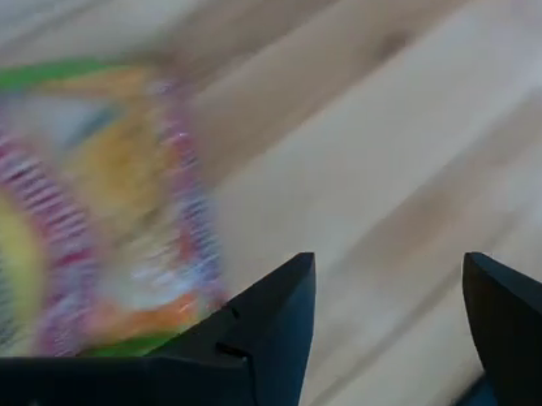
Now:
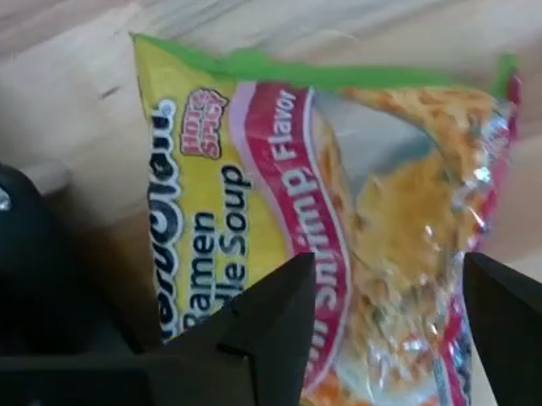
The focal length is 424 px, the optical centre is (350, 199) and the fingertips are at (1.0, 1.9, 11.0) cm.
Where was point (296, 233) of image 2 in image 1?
[29, 201]
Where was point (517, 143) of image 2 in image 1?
[186, 100]
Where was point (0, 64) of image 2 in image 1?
out of view
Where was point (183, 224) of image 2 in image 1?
out of view
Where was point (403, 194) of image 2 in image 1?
[106, 150]
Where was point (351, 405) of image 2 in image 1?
[125, 317]
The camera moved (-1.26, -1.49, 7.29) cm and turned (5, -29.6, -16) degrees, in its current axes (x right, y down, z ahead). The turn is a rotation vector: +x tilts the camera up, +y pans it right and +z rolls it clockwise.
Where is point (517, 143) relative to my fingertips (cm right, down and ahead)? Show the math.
In image 1: (186, 100)
Lens distortion: small
Corrected for the turn = (186, 100) rotated by (-5, 29.6, 16) degrees = (438, 133)
Shift in x = 438 − 517 = -79 px
Pixels from centre = 438 − 350 = 88 px
Depth = (focal length × move right − pixels from centre × move ahead) ÷ shift = (424 × (-1.26) − 88 × 7.29) ÷ (-79) = (-534.24 − 641.52) ÷ (-79) = -1175.76 ÷ (-79) = 14.9 cm
Right of the camera = (x − centre x) × depth ÷ focal length = (517 − 350) × 14.9 ÷ 424 = 5.9 cm
Down from the camera = (y − centre y) × depth ÷ focal length = (143 − 199) × 14.9 ÷ 424 = -2.0 cm
Offset = (right, down, depth) − fingertips = (5.9, -2.0, 14.9) − (1.0, 1.9, 11.0) = (4.9, -3.9, 3.9) cm
Between the fingers? no
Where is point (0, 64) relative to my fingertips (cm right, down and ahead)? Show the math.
In image 1: out of view, so can't triangulate
Depth by eye ≈ 12.9 cm
Right of the camera ≈ -10.8 cm
Down from the camera ≈ -4.2 cm
Offset = (right, down, depth) − fingertips = (-10.8, -4.2, 12.9) − (1.0, 1.9, 11.0) = (-11.8, -6.1, 1.9) cm
Between the fingers? no
